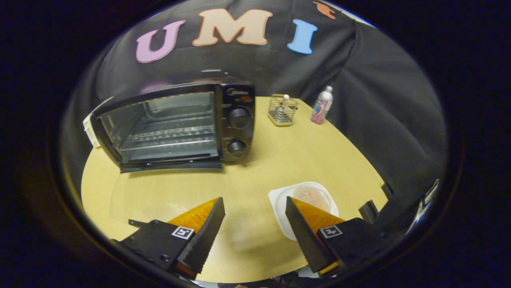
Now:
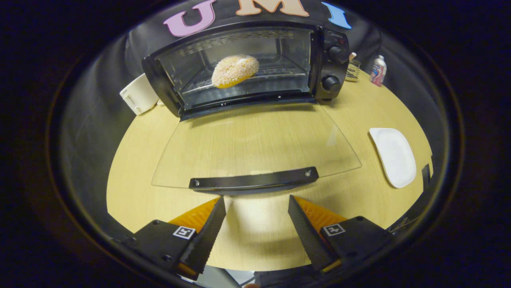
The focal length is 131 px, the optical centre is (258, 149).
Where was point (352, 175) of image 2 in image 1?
[248, 233]
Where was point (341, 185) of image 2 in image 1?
[236, 240]
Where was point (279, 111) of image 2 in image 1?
[192, 172]
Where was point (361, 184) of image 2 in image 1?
[259, 240]
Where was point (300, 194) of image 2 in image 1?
hidden
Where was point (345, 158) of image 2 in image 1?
[242, 218]
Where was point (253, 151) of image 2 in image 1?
[167, 207]
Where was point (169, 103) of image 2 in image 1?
[113, 156]
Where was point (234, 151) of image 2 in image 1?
[155, 206]
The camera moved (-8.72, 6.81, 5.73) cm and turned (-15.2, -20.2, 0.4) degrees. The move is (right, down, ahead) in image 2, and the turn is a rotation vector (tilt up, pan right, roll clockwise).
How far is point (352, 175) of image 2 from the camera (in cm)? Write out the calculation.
In image 1: (248, 233)
Lens distortion: too large to triangulate
Depth by eye ≈ 15.9 cm
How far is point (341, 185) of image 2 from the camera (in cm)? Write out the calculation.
In image 1: (236, 240)
Lens distortion: too large to triangulate
Depth by eye ≈ 15.4 cm
